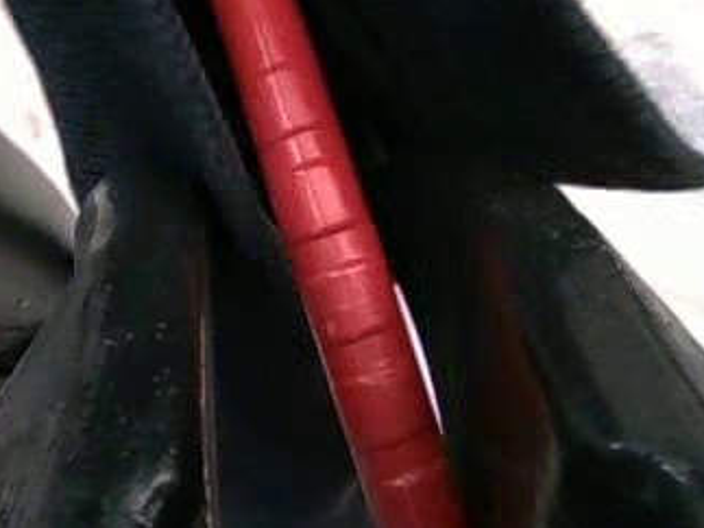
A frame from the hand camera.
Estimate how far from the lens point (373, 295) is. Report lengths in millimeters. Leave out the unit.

76

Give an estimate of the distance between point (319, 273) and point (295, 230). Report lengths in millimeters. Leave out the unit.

4

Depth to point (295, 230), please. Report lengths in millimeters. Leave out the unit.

77

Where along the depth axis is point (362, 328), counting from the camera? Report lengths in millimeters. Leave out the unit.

76

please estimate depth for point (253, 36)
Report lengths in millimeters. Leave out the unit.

74

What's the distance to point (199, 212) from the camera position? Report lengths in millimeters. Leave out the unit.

77

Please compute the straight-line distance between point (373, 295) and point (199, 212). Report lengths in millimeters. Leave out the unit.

17

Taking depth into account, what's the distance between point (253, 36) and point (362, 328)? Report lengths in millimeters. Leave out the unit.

27

